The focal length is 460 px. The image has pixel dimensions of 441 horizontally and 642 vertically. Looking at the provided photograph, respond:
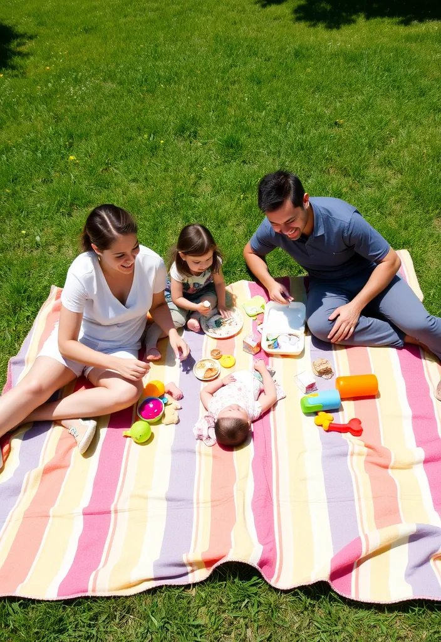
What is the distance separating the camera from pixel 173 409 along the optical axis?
3.14 metres

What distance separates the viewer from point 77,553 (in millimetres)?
2529

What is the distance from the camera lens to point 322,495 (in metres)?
2.65

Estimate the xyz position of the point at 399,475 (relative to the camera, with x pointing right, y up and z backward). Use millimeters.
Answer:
(1060, -912, -2703)

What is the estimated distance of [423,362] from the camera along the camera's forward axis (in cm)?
322

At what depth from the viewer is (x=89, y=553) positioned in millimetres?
2525

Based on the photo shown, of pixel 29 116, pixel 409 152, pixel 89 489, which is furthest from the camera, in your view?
pixel 29 116

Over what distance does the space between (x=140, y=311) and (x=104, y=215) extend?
0.76 meters

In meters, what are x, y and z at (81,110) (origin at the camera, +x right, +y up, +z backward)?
(-1.83, 2.77, -6.02)

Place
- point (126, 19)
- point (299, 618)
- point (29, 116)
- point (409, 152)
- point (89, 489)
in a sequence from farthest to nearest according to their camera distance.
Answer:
point (126, 19) → point (29, 116) → point (409, 152) → point (89, 489) → point (299, 618)

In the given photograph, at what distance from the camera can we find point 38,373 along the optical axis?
2963 millimetres

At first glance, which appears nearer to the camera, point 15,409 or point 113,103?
point 15,409

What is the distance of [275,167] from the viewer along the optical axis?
496cm

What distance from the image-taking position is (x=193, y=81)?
6328 mm

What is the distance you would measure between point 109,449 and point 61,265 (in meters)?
1.98

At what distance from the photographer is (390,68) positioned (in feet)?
20.2

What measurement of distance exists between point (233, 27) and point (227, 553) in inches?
325

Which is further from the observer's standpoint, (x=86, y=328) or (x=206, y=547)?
(x=86, y=328)

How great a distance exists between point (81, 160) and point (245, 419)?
3876 millimetres

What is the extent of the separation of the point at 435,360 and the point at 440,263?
1117 millimetres

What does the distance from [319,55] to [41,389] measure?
20.5 ft

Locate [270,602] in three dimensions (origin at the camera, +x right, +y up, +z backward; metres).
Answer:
(0.25, -1.43, -2.32)

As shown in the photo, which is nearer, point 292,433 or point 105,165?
point 292,433
